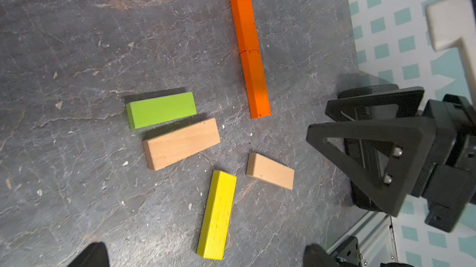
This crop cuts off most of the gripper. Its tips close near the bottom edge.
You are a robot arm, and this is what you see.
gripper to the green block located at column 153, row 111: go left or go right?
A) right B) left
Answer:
B
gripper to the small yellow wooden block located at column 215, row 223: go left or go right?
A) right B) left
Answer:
A
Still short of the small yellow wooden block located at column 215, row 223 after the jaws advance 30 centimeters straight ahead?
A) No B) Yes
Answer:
A
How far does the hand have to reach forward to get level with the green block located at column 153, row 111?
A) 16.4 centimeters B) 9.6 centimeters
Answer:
A
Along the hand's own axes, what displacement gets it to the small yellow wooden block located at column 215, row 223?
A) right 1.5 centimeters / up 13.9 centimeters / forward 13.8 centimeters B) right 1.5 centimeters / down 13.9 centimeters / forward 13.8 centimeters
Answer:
B
